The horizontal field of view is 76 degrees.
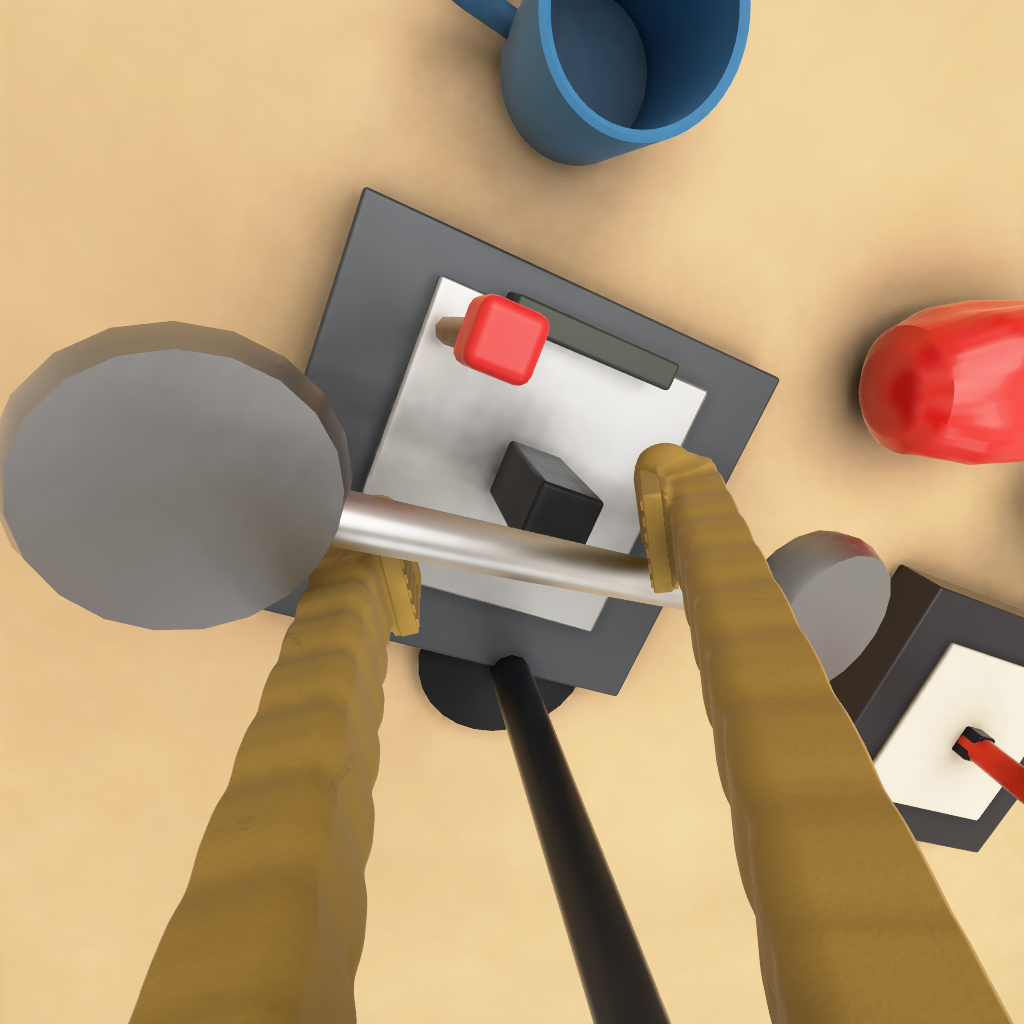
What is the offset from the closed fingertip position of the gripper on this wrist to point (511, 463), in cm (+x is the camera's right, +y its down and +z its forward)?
(-0.5, -2.7, 6.2)

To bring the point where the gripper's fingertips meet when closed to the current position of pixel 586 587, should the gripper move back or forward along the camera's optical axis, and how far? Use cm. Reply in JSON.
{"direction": "back", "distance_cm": 2.1}

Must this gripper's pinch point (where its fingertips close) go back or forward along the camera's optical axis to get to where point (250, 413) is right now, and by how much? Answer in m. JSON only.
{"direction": "back", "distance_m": 0.089}

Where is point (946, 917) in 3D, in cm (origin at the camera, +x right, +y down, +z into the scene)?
(4.2, 3.9, 6.4)

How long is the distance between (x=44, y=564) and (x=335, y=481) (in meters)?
0.063

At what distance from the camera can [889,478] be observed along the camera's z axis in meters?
0.402

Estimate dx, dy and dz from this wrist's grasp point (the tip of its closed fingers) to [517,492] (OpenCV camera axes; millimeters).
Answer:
(-2, -14, 42)

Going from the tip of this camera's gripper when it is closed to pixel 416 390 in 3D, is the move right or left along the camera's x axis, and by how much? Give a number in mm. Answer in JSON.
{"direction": "left", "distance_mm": 47}

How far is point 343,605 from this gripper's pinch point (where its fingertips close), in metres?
0.085

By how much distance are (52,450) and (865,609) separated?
11.53 inches

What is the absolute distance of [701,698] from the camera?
0.434 metres

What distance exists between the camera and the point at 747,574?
139 millimetres

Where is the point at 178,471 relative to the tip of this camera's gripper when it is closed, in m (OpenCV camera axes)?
(-0.077, -0.014, -0.090)

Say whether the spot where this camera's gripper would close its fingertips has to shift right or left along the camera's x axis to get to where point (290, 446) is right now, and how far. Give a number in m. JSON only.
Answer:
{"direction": "left", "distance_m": 0.055}

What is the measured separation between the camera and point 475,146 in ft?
0.963

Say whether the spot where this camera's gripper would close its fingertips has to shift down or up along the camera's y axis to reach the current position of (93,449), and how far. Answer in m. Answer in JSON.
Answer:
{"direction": "up", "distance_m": 0.018}

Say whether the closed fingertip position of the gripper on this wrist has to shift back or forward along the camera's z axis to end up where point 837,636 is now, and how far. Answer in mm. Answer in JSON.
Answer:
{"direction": "forward", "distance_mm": 50}

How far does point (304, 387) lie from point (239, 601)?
0.181ft

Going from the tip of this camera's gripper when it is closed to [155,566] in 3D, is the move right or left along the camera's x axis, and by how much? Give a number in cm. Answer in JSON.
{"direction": "left", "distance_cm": 8.6}

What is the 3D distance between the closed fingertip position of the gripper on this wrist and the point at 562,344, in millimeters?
90
